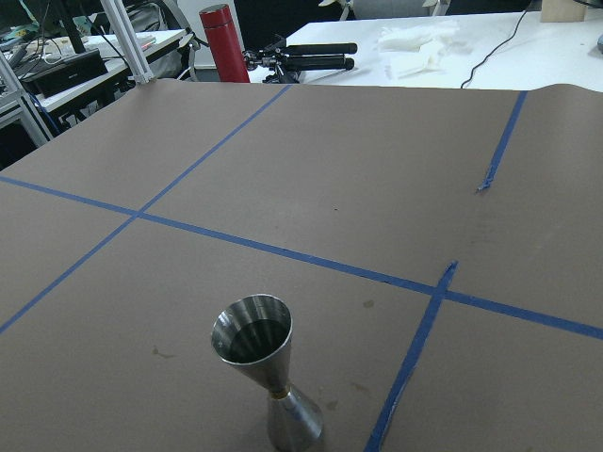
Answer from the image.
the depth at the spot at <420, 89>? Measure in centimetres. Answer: 69.3 centimetres.
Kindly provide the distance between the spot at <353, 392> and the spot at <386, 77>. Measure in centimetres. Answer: 83.9 centimetres.
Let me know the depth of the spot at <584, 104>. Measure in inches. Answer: 22.1 inches.
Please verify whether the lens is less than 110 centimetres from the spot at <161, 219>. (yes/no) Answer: Yes.
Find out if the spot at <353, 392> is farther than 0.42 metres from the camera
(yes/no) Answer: No.
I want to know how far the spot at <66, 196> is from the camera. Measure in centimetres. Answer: 66.5 centimetres.
